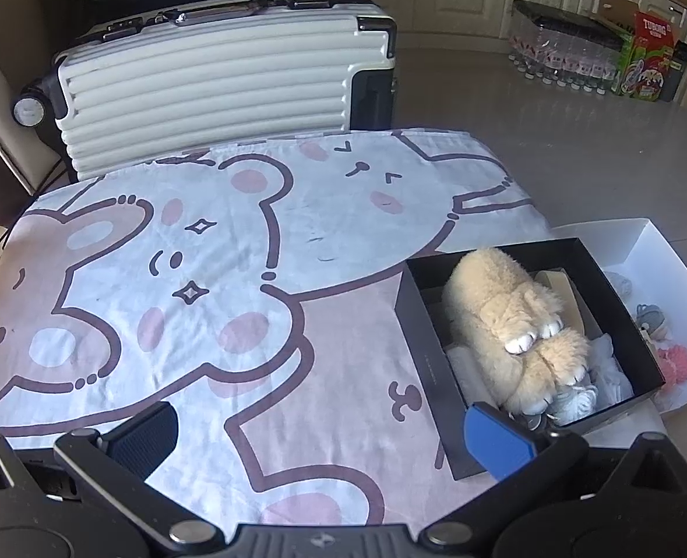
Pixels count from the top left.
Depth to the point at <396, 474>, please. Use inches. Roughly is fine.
about 12 inches
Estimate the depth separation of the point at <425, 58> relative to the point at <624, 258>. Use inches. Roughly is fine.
about 24 inches
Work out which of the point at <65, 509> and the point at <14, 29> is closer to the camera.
the point at <65, 509>
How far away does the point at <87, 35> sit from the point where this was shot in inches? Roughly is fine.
about 20 inches
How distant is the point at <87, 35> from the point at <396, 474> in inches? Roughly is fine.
about 28 inches
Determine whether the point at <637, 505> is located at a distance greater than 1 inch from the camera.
yes
